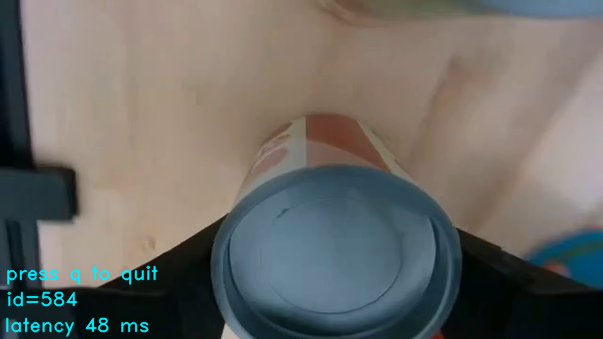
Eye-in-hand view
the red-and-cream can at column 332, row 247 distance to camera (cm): 7.9
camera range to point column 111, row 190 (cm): 12.9
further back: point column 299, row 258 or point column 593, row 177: point column 593, row 177
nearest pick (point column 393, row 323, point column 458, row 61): point column 393, row 323
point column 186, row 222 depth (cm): 13.5
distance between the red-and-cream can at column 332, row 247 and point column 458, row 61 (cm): 8.0
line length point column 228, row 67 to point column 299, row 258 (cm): 7.0
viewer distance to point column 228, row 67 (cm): 10.9
